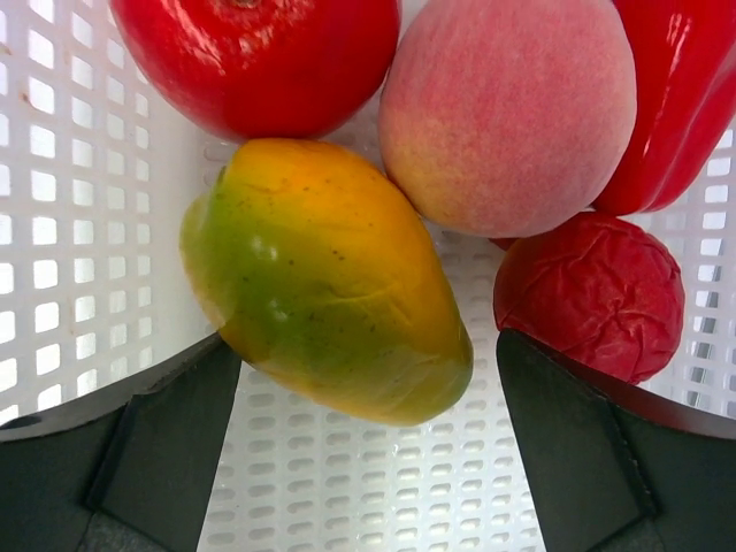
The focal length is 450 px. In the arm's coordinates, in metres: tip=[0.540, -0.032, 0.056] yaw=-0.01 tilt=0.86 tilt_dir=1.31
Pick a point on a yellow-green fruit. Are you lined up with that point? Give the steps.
Yellow-green fruit: pixel (328, 293)
Spot straight below the gripper: (367, 339)
Gap right in the picture ≈ -0.020 m
Gap up in the picture ≈ 0.019 m
Picture right, in the arm's axes = (cos(yaw), sin(yaw)) = (cos(-0.01), sin(-0.01)) = (1.000, -0.010)
Picture up, in the arm's axes = (-sin(yaw), cos(yaw)) = (0.010, 1.000)
Move = gap right * picture right + gap up * picture up = -0.020 * (1.000, -0.010) + 0.019 * (0.010, 1.000) = (-0.020, 0.019) m
Target = tip + move = (0.540, -0.032) + (-0.020, 0.019) = (0.520, -0.013) m
Length of the move = sqrt((-0.020)^2 + 0.019^2) = 0.028 m
Lined up (within 0.02 m)? 0.028 >= 0.02, so no
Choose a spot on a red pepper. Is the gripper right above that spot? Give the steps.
Red pepper: pixel (684, 91)
Spot straight below the gripper: (367, 339)
Gap right in the picture ≈ 0.094 m
Gap up in the picture ≈ 0.077 m
Picture right, in the arm's axes = (cos(yaw), sin(yaw)) = (cos(-0.01), sin(-0.01)) = (1.000, -0.010)
Picture up, in the arm's axes = (-sin(yaw), cos(yaw)) = (0.010, 1.000)
Move = gap right * picture right + gap up * picture up = 0.094 * (1.000, -0.010) + 0.077 * (0.010, 1.000) = (0.095, 0.076) m
Target = tip + move = (0.540, -0.032) + (0.095, 0.076) = (0.635, 0.044) m
Length of the move = sqrt(0.095^2 + 0.076^2) = 0.122 m
Lined up (within 0.02 m)? 0.122 >= 0.02, so no
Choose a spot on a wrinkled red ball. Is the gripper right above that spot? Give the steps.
Wrinkled red ball: pixel (590, 293)
Spot straight below the gripper: (367, 339)
Gap right in the picture ≈ 0.067 m
Gap up in the picture ≈ 0.015 m
Picture right, in the arm's axes = (cos(yaw), sin(yaw)) = (cos(-0.01), sin(-0.01)) = (1.000, -0.010)
Picture up, in the arm's axes = (-sin(yaw), cos(yaw)) = (0.010, 1.000)
Move = gap right * picture right + gap up * picture up = 0.067 * (1.000, -0.010) + 0.015 * (0.010, 1.000) = (0.067, 0.014) m
Target = tip + move = (0.540, -0.032) + (0.067, 0.014) = (0.607, -0.018) m
Length of the move = sqrt(0.067^2 + 0.014^2) = 0.068 m
Lined up (within 0.02 m)? 0.068 >= 0.02, so no
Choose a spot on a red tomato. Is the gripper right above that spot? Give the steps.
Red tomato: pixel (259, 58)
Spot straight below the gripper: (367, 339)
Gap right in the picture ≈ -0.034 m
Gap up in the picture ≈ 0.074 m
Picture right, in the arm's axes = (cos(yaw), sin(yaw)) = (cos(-0.01), sin(-0.01)) = (1.000, -0.010)
Picture up, in the arm's axes = (-sin(yaw), cos(yaw)) = (0.010, 1.000)
Move = gap right * picture right + gap up * picture up = -0.034 * (1.000, -0.010) + 0.074 * (0.010, 1.000) = (-0.033, 0.074) m
Target = tip + move = (0.540, -0.032) + (-0.033, 0.074) = (0.507, 0.042) m
Length of the move = sqrt((-0.033)^2 + 0.074^2) = 0.081 m
Lined up (within 0.02 m)? 0.081 >= 0.02, so no
